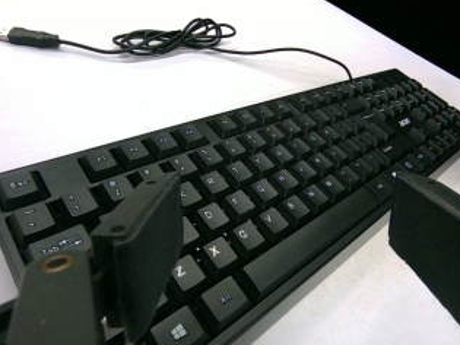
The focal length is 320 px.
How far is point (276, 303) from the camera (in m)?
0.15
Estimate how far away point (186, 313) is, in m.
0.13
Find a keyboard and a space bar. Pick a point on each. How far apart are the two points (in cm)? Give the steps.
Keyboard: pixel (285, 164), depth ≈ 21.6 cm
Space bar: pixel (278, 265), depth ≈ 16.2 cm
Offset in the image plane ≈ 5.3 cm
Depth offset = 21.6 − 16.2 = 5.4 cm
Straight-line distance = √(offset in the image plane² + depth offset²) = √(5.3² + 5.4²) = 7.6 cm
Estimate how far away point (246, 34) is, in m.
0.40
